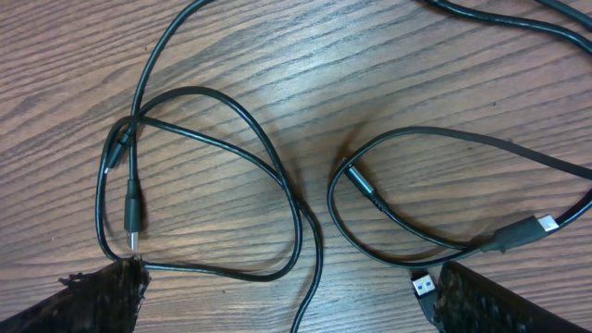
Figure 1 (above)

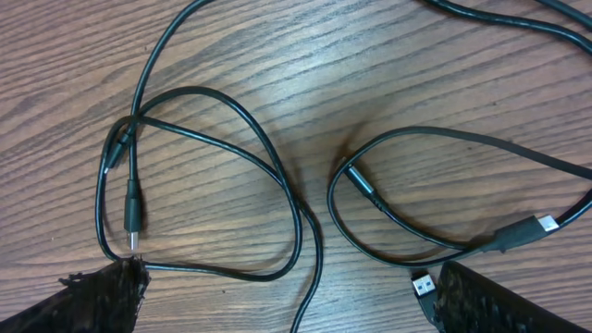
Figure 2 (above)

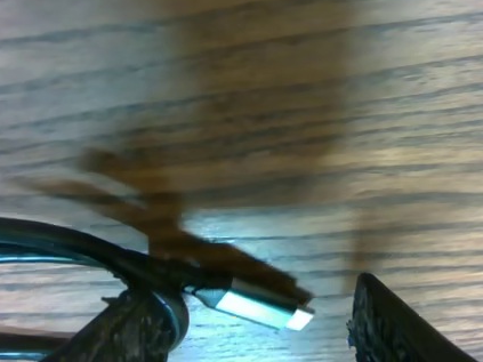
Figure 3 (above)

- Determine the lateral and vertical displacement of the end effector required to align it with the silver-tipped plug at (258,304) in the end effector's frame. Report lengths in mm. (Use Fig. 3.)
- 3 mm to the left; 4 mm down
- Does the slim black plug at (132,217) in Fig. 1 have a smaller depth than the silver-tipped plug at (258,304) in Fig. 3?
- no
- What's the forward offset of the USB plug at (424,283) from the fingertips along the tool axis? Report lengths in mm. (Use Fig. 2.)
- 75 mm
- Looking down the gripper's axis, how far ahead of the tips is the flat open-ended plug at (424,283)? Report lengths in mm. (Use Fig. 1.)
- 75 mm
